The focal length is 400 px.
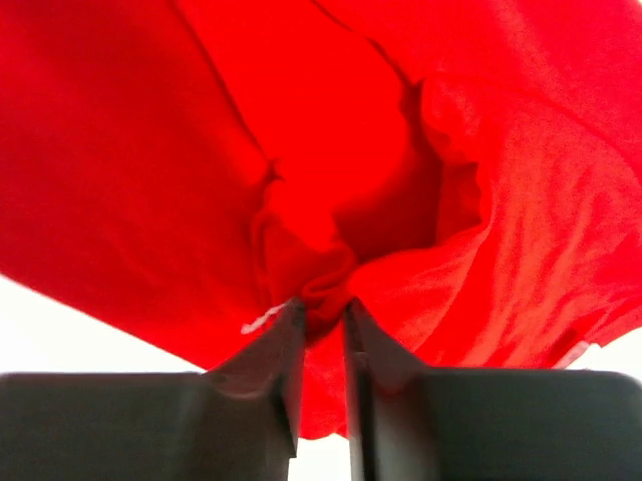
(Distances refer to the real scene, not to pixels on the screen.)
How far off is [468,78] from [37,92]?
6.01 inches

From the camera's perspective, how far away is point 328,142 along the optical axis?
0.152m

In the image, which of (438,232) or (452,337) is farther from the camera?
(452,337)

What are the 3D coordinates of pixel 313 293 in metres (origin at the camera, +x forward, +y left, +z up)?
(0.155, 0.005, -0.020)

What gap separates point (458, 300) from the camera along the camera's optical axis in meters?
0.198

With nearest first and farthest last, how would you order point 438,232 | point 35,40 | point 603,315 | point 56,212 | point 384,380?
point 384,380 < point 35,40 < point 56,212 < point 438,232 < point 603,315

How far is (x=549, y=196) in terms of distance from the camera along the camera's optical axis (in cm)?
18.8

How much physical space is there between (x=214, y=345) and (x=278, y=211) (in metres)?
0.076

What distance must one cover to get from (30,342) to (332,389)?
133 millimetres

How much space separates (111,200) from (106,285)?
0.037 metres

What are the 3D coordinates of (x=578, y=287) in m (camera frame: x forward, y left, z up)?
(0.219, -0.142, -0.025)

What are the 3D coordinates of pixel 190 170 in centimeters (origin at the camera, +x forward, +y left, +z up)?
(14.7, 5.1, 2.7)

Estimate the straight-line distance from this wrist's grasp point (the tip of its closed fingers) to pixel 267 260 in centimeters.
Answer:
2.9

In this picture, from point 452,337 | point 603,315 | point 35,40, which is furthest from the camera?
point 603,315

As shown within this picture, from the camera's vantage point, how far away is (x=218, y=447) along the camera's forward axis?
46mm

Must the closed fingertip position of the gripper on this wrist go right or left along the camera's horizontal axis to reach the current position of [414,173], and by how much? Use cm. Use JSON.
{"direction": "right", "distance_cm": 3.9}

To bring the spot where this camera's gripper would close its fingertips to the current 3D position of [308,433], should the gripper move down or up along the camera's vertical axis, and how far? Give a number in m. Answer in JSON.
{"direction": "down", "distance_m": 0.077}

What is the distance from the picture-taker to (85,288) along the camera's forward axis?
6.21 inches

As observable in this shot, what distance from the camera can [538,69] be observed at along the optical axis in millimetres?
160

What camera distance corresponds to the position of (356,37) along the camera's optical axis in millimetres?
141

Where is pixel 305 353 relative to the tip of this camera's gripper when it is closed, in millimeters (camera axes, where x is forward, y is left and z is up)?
(7, 6, -20)

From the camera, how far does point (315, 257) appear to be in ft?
0.511

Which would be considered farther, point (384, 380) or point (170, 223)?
point (170, 223)

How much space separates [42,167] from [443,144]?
148 millimetres

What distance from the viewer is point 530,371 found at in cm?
3.5

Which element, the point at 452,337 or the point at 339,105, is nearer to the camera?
the point at 339,105

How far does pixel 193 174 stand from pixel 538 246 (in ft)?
0.546
